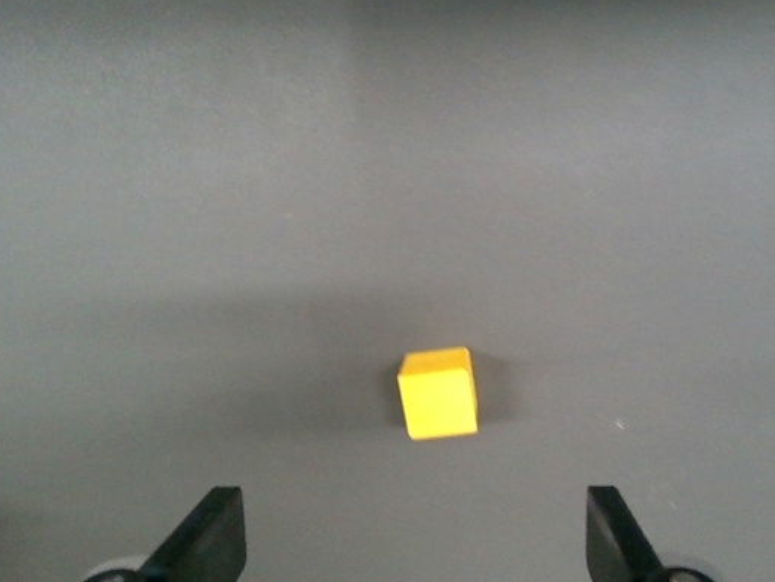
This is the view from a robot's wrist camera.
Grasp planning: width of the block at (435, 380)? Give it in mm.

53

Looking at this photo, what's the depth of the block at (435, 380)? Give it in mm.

419

